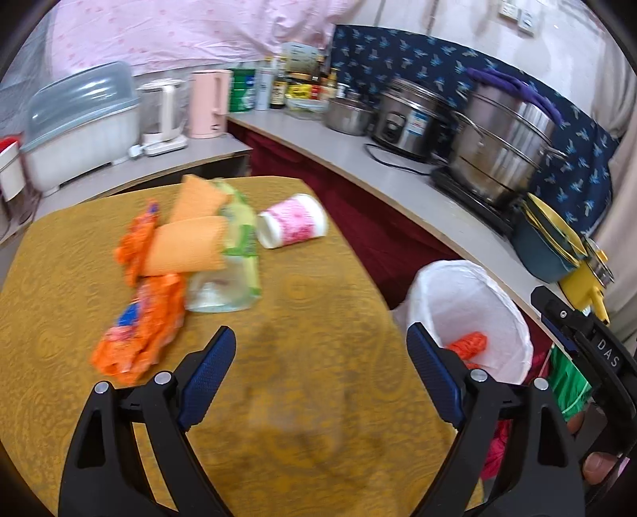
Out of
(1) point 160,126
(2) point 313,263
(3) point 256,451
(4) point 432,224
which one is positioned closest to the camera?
(3) point 256,451

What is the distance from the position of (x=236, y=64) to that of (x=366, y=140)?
65.6 cm

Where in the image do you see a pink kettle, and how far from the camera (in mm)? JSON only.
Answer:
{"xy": [206, 103], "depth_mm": 620}

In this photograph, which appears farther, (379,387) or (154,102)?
(154,102)

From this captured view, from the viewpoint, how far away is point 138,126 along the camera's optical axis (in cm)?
50.1

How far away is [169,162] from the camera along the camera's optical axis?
21.61 inches

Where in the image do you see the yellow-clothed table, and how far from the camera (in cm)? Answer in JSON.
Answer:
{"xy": [310, 302], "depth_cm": 30.0}

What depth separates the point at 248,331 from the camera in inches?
9.92

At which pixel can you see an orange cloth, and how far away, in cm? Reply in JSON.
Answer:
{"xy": [186, 239], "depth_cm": 22.3}

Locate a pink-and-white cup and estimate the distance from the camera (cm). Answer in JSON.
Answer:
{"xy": [292, 221], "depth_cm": 33.8}

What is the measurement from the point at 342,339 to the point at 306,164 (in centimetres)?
56.4

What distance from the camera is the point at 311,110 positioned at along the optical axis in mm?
843

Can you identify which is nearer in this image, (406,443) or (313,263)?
(406,443)

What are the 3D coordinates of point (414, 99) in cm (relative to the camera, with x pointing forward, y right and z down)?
(62.9, 30.8, -51.5)

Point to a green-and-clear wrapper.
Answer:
(234, 263)

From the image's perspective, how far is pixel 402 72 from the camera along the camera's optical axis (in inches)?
31.47

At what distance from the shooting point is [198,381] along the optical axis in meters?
0.073

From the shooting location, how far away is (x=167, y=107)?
48.9 centimetres

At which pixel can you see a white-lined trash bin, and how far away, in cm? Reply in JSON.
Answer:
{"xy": [474, 286], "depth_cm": 40.8}

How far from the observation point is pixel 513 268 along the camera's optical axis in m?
0.431

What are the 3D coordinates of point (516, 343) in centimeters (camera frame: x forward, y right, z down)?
(31.6, 35.5, 15.3)

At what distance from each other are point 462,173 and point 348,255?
0.448 m

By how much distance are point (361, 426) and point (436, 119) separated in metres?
0.848
